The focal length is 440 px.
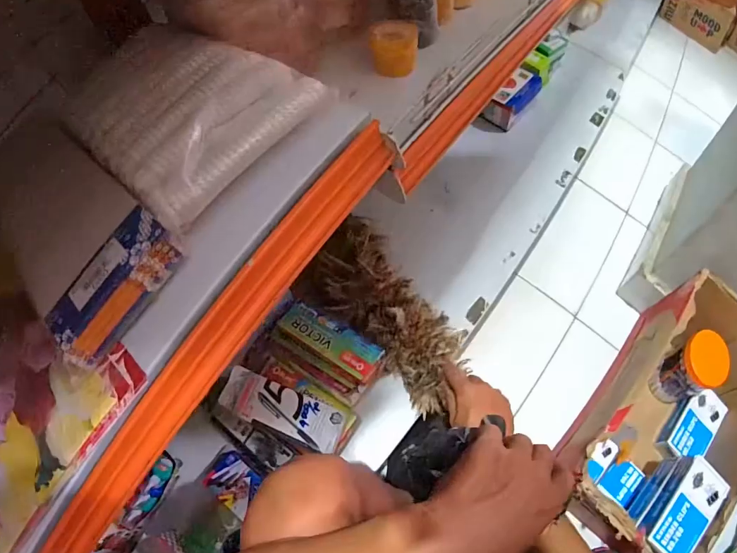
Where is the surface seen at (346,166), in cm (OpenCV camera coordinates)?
(-1.4, -7.3, 28.2)

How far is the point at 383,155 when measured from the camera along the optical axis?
307mm

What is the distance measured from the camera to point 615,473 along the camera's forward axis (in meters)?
0.598

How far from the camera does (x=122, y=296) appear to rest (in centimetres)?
22.0

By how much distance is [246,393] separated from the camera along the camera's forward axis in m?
0.570

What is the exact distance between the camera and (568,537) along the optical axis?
0.337m

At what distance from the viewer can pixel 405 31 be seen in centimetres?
36.8

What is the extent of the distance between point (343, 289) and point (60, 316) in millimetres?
456

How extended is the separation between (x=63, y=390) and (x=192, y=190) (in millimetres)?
154

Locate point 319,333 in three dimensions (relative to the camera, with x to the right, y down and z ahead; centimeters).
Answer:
(-6.8, 7.9, 60.1)

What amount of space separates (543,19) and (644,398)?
0.649m

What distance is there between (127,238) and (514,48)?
1.409 feet

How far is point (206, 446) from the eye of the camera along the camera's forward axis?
596 mm

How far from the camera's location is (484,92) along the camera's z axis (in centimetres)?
40.3

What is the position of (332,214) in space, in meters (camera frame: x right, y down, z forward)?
(-0.024, -0.041, 0.286)

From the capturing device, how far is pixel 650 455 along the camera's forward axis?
2.135 feet
